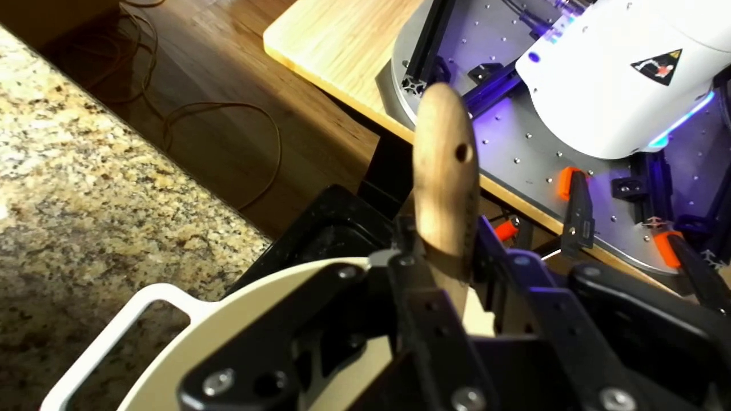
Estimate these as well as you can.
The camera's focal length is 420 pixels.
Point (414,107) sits 45 cm from the camera.
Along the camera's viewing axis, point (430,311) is 10 cm out.
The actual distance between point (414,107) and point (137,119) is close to 122 cm.
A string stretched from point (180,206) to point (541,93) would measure 39 cm.
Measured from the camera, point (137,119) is 136 cm away.
